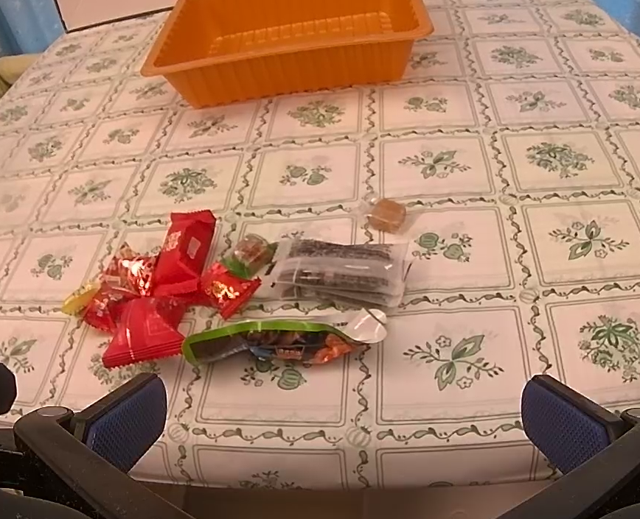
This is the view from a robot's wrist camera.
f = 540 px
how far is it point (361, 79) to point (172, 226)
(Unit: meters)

approx. 0.239 m

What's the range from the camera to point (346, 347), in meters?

approx. 0.301 m

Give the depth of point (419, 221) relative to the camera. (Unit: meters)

approx. 0.376 m

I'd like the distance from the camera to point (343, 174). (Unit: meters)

approx. 0.423 m

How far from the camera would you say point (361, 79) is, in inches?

approx. 19.8 in

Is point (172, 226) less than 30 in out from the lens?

yes

